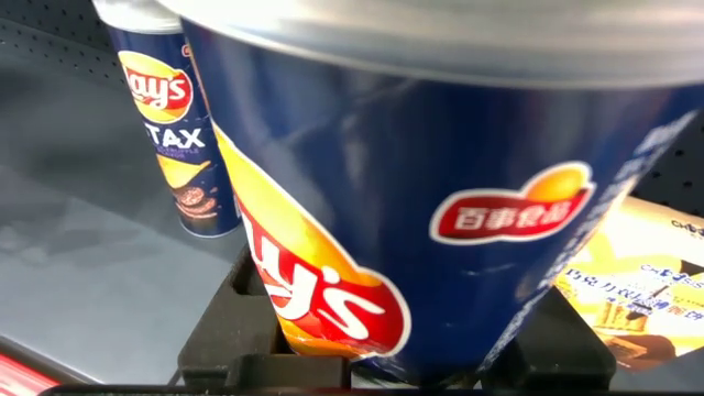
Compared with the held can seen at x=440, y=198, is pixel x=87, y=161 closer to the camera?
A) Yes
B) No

B

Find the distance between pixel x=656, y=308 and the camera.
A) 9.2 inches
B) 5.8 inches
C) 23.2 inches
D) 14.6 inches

A

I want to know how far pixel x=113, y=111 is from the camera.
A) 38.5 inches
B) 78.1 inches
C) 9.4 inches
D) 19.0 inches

D

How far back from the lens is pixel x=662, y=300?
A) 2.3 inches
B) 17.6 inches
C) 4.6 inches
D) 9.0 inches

D

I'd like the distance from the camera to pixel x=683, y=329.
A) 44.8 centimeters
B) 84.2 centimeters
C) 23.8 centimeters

C

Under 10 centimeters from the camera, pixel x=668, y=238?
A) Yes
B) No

B

